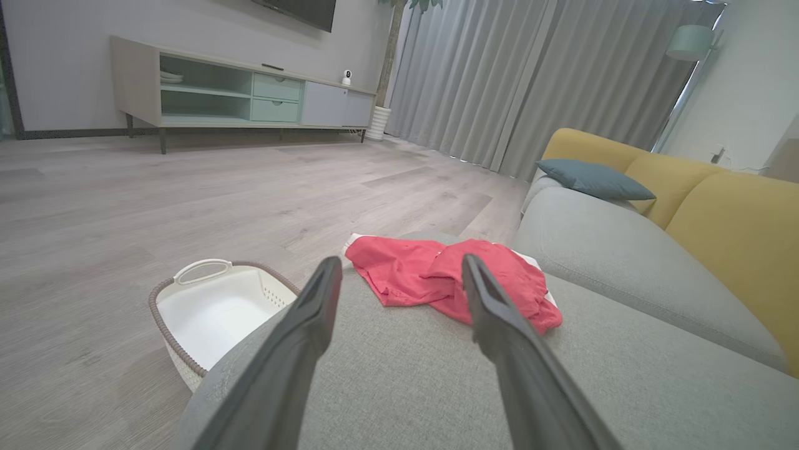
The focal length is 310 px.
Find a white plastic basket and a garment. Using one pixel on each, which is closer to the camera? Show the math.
White plastic basket: pixel (209, 308), depth ≈ 61.4 cm
Garment: pixel (409, 269), depth ≈ 41.3 cm
Compare the depths: 41.3 < 61.4
Closer: garment
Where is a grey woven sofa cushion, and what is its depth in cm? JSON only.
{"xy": [597, 244], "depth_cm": 77.7}
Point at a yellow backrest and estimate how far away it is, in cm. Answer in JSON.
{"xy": [733, 225], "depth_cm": 97.0}
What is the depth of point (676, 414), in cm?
28.1
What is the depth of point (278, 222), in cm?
121.4
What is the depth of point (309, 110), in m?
2.31
